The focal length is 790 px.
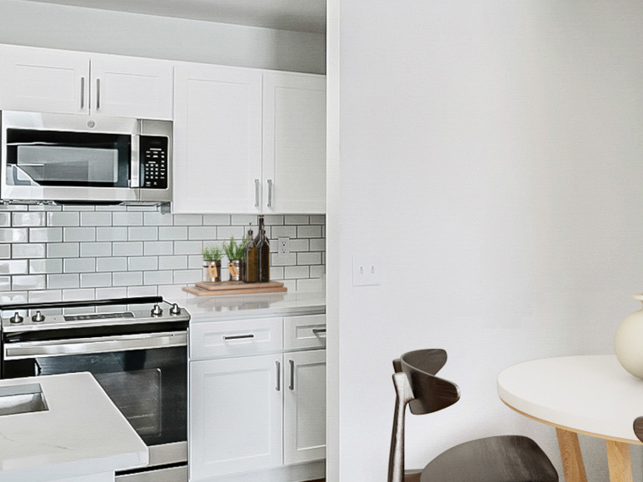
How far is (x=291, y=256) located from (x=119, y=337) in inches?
53.3

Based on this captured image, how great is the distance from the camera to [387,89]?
2.99m

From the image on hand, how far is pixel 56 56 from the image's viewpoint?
3.94 meters

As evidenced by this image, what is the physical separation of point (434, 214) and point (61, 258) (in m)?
2.17

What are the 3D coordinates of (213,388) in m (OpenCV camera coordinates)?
(-0.48, 0.69, 3.93)

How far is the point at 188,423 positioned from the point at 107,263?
1.05 meters

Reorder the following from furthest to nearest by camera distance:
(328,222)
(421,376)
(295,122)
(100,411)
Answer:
1. (295,122)
2. (328,222)
3. (421,376)
4. (100,411)

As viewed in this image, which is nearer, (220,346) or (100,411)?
(100,411)

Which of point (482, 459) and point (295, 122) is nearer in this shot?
point (482, 459)

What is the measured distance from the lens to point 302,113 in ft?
14.4

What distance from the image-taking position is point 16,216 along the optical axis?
14.0ft

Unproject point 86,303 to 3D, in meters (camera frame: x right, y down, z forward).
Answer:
(-1.14, 0.30, 4.20)

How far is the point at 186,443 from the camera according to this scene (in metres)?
3.82

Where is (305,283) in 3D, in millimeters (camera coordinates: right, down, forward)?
(-71, 244, 4811)

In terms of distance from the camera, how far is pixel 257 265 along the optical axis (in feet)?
15.2

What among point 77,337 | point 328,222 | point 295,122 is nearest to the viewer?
point 328,222

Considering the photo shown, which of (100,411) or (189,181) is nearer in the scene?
(100,411)

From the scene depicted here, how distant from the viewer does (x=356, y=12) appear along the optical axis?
2.93m

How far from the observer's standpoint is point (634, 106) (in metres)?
3.45

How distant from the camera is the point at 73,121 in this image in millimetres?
3956

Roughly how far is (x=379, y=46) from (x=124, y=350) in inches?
70.3

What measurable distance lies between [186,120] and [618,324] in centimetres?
236

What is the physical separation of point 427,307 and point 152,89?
1921mm
